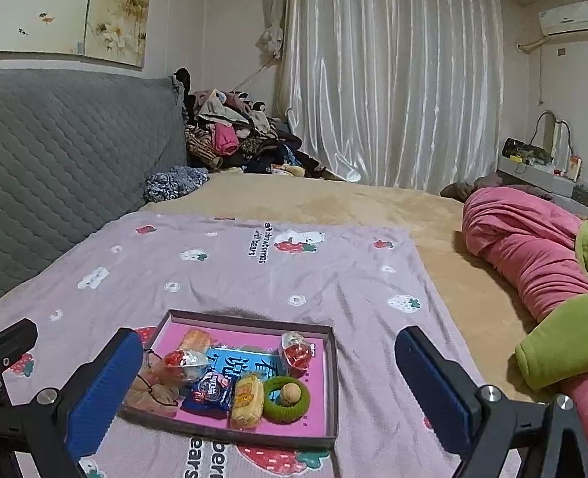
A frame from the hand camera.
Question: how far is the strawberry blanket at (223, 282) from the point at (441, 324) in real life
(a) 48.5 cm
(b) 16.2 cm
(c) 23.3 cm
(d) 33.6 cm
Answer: (a)

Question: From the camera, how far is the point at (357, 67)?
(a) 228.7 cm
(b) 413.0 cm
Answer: (a)

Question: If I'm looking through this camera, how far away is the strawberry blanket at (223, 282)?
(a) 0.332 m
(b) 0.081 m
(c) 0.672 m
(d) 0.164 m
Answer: (c)

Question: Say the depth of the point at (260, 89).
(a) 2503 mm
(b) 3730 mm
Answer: (a)

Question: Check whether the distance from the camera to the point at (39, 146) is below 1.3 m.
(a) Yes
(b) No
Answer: (a)

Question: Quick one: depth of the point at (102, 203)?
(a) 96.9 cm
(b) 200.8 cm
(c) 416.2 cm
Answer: (a)

